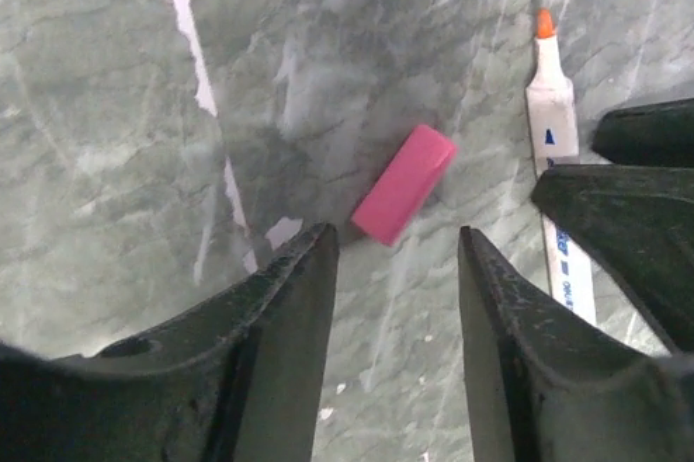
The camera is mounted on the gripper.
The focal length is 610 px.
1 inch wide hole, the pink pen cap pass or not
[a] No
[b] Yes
b
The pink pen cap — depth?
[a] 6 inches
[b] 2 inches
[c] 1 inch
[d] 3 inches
a
